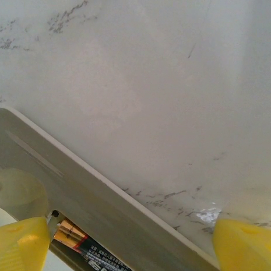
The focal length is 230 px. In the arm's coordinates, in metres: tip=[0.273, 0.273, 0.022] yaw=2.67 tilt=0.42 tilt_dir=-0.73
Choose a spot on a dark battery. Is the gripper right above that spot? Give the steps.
Dark battery: pixel (93, 256)
Going straight down, the gripper lands at: (132, 230)
Error right in the picture ≈ -0.013 m
Error up in the picture ≈ -0.011 m
Picture right, in the arm's axes = (cos(yaw), sin(yaw)) = (cos(2.67), sin(2.67)) = (-0.891, 0.454)
Picture up, in the arm's axes = (-sin(yaw), cos(yaw)) = (-0.454, -0.891)
Move = error right · picture right + error up · picture up = -0.013 · (-0.891, 0.454) + (-0.011) · (-0.454, -0.891) = (0.017, 0.004) m
Target = tip + move = (0.273, 0.273) + (0.017, 0.004) = (0.290, 0.277) m
Length of the move = √(0.017² + 0.004²) = 0.017 m
Lined up (within 0.02 m)? 0.017 < 0.02, so yes
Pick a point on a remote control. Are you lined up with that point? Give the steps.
Remote control: pixel (62, 175)
Going straight down, the gripper lands at: (132, 230)
Error right in the picture ≈ -0.029 m
Error up in the picture ≈ 0.021 m
Picture right, in the arm's axes = (cos(yaw), sin(yaw)) = (cos(2.67), sin(2.67)) = (-0.891, 0.454)
Picture up, in the arm's axes = (-sin(yaw), cos(yaw)) = (-0.454, -0.891)
Move = error right · picture right + error up · picture up = -0.029 · (-0.891, 0.454) + 0.021 · (-0.454, -0.891) = (0.016, -0.032) m
Target = tip + move = (0.273, 0.273) + (0.016, -0.032) = (0.289, 0.241) m
Length of the move = √(0.016² + (-0.032)²) = 0.036 m
Lined up (within 0.02 m)? 0.036 ≥ 0.02, so no
